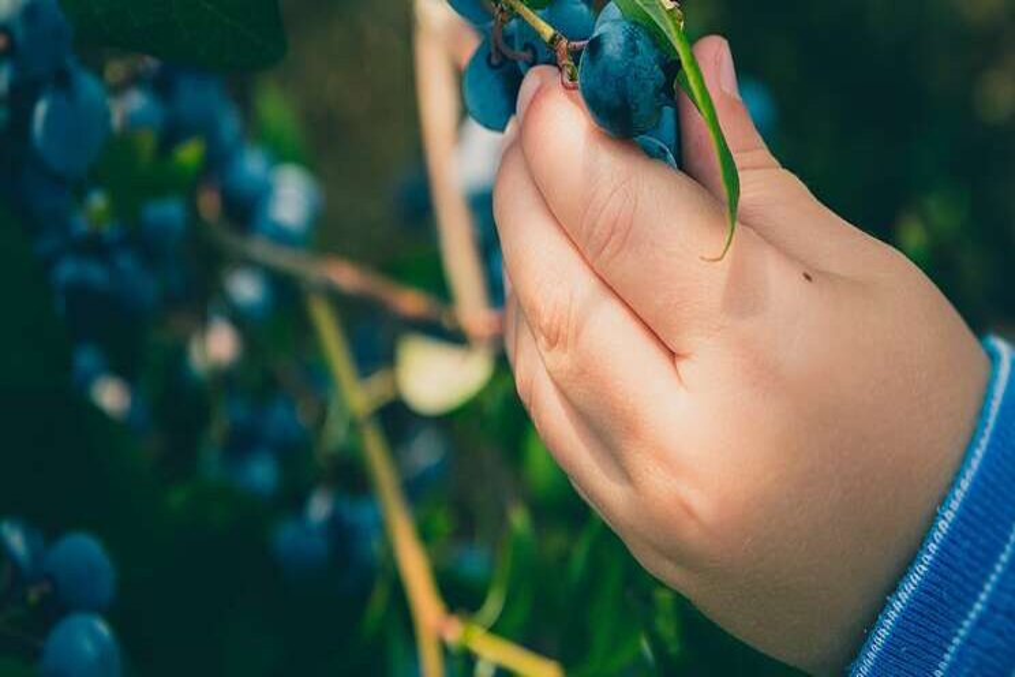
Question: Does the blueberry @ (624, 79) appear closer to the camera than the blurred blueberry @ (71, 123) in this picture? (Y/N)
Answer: Y.

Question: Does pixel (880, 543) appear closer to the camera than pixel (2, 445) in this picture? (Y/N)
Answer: Y.

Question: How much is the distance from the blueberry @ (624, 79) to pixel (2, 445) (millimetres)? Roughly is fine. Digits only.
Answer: 150

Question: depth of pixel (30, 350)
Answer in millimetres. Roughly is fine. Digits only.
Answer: 341

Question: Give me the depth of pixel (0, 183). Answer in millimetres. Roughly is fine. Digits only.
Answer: 344

